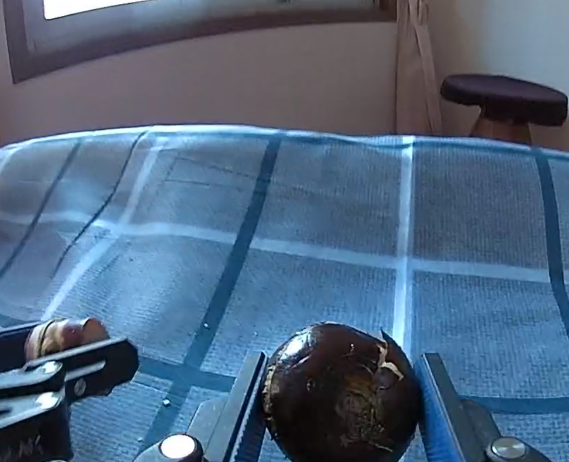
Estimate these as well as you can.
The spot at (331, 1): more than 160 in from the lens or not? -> No
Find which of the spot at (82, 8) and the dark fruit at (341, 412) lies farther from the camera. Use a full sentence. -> Looking at the spot at (82, 8) and the dark fruit at (341, 412), the one further back is the spot at (82, 8).
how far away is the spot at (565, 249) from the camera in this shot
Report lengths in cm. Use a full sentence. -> Relative to the camera, the spot at (565, 249) sits at a depth of 25 cm.
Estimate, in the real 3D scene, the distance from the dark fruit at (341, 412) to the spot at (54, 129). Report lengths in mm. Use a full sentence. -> A string stretched from the dark fruit at (341, 412) to the spot at (54, 129) would measure 1278 mm.
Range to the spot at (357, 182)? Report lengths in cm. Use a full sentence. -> The spot at (357, 182) has a depth from the camera of 31 cm.
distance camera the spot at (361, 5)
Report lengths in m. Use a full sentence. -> The distance from the camera to the spot at (361, 5) is 1.93 m.
